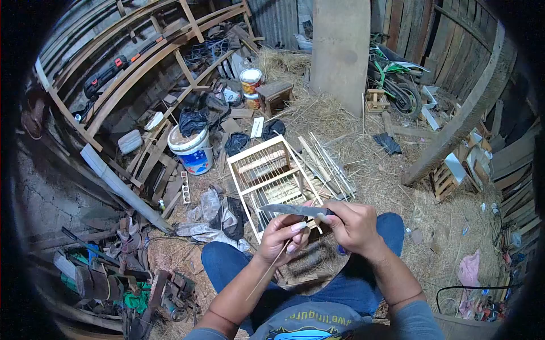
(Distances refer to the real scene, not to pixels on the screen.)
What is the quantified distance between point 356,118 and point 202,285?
5.661 ft

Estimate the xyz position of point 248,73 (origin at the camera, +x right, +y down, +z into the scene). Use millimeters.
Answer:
(-269, -880, 1318)

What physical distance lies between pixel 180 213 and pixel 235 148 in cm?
65.1

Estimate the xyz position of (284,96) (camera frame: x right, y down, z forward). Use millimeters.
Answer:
(48, -701, 1461)

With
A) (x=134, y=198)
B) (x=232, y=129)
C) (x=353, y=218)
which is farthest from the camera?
(x=232, y=129)

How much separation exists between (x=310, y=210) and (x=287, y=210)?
1.66 inches

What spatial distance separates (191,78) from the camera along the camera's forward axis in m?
1.13

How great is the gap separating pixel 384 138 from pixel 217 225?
1385 mm

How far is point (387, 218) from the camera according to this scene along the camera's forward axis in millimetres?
491

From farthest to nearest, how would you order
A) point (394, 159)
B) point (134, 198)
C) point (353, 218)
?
1. point (394, 159)
2. point (134, 198)
3. point (353, 218)

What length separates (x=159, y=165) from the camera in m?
1.21

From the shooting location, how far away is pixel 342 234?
0.28 metres

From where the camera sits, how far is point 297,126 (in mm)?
1378

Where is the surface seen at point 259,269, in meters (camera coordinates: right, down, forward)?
(-0.039, 0.191, 0.318)

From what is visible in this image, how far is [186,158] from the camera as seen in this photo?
1.13 meters

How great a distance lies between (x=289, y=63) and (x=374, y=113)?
1033 mm

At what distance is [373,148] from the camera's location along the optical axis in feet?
3.93

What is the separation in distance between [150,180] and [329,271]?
60.73 inches

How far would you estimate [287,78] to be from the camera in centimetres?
163.1

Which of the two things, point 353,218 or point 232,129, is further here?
point 232,129

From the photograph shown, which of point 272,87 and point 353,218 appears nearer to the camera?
point 353,218

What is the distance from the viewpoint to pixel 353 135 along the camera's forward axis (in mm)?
1270

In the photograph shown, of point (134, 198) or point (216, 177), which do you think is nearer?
point (134, 198)
